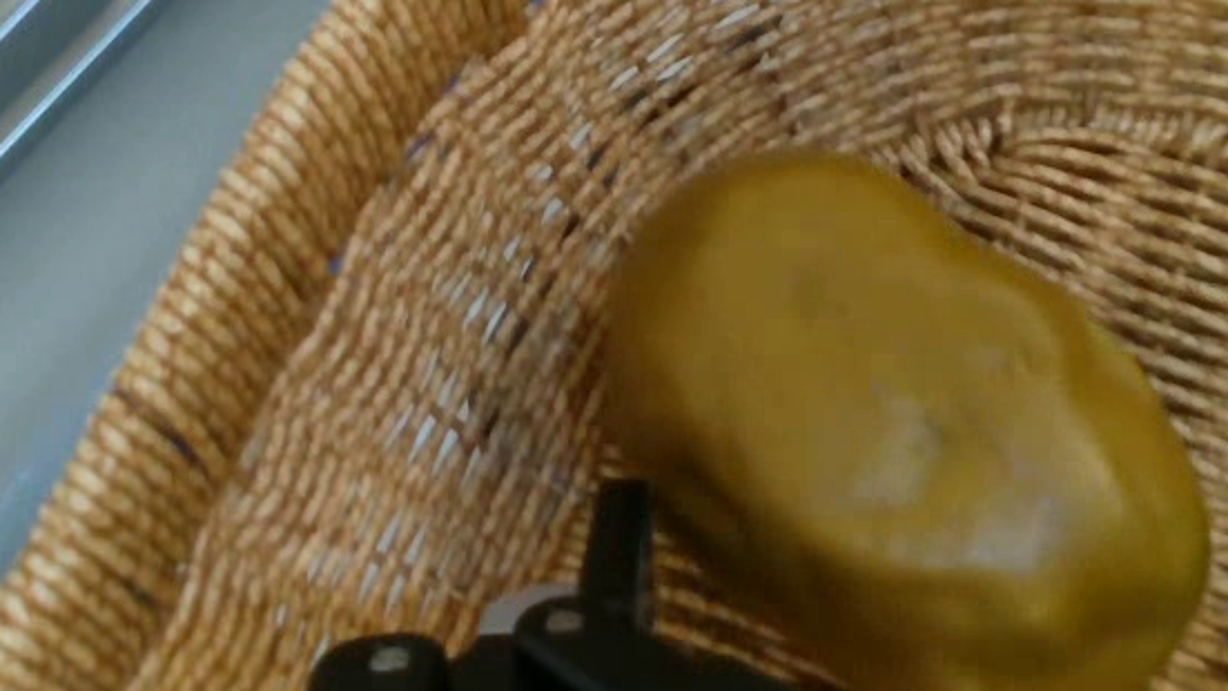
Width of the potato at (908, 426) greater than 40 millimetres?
Yes
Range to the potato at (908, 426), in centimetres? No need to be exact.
About 17 centimetres
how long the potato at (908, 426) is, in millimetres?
About 92 millimetres
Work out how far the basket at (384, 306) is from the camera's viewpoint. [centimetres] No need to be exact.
About 20 centimetres
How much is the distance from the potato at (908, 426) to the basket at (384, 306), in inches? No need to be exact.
About 3 inches
